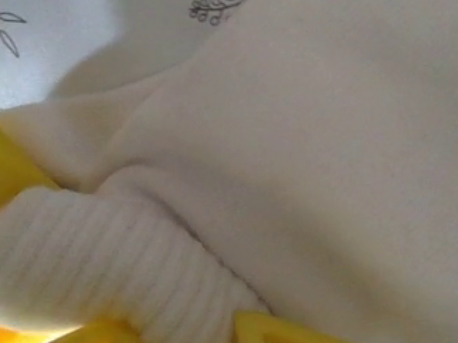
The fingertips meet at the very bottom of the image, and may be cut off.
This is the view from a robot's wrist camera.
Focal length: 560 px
Give me the in-plane correction for aiming the gripper at the cream-white fabric sock at (397,143).
Options: left: 3.1 cm / up: 3.4 cm | right: 3.1 cm / down: 3.4 cm | left: 3.1 cm / down: 3.4 cm | right: 3.1 cm / up: 3.4 cm
-> right: 3.1 cm / up: 3.4 cm
